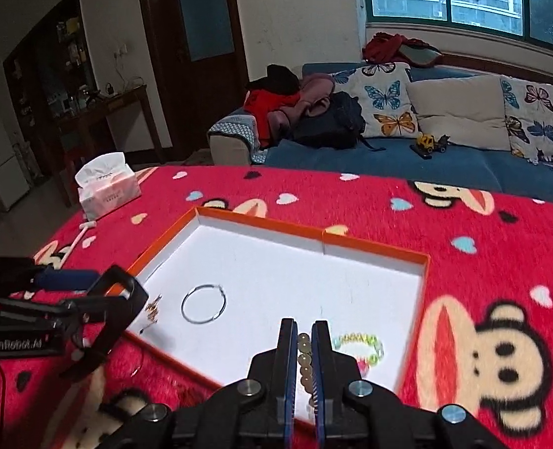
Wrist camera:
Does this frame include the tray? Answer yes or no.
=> Yes
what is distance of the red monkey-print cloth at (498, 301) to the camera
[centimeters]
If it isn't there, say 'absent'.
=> Roughly 20.1 cm from the viewpoint.
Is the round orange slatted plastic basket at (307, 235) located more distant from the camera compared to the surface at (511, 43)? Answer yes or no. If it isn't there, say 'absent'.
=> absent
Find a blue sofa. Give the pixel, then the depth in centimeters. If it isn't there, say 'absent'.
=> (449, 152), 106.3 cm
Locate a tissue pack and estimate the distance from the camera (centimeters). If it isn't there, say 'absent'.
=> (106, 187), 42.2 cm
